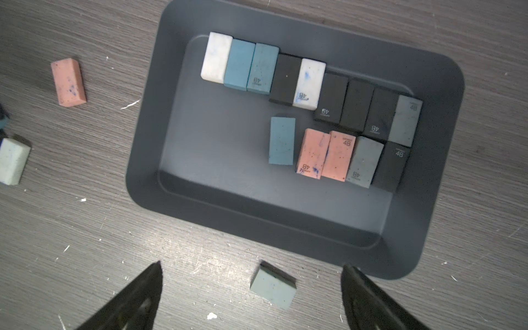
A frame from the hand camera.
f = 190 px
**Question:** wrist view, how much up or down to line the jaws with the grey eraser at (272, 289)?
**Answer:** 10.8 cm down.

**Question:** How far must the arm move sideways so the gripper is aligned with the grey eraser at (272, 289)?
**Answer:** 1.7 cm right.

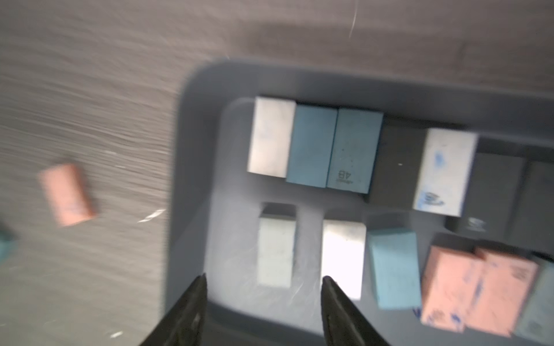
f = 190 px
**Question:** wrist view, how much up or down to line the jaws with the pink eraser at (67, 195)?
**Answer:** 0.4 cm up.

**Question:** How far must the arm move sideways so the gripper is aligned with the pale eraser at (275, 251)?
**Answer:** 0.4 cm right.

